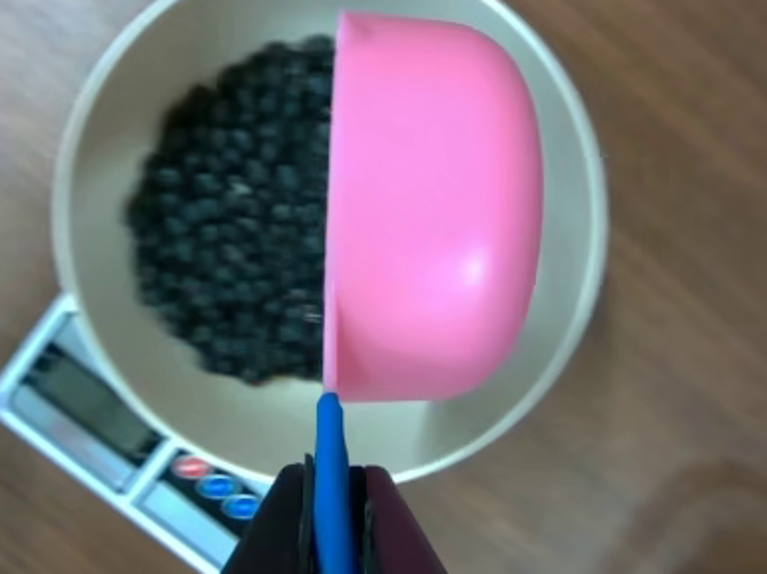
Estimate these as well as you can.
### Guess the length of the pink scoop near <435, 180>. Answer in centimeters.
Approximately 6.9cm.

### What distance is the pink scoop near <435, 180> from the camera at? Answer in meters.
About 0.106m.

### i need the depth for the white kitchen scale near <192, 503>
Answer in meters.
Its depth is about 0.284m.

